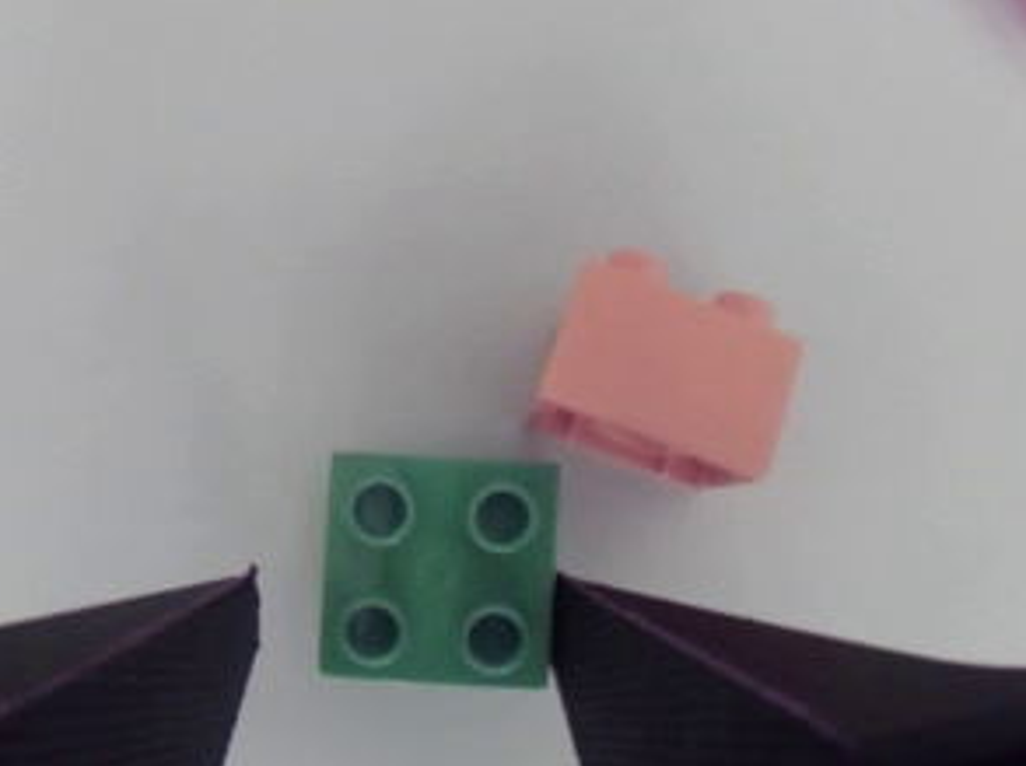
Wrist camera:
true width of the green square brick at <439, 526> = 30 millimetres
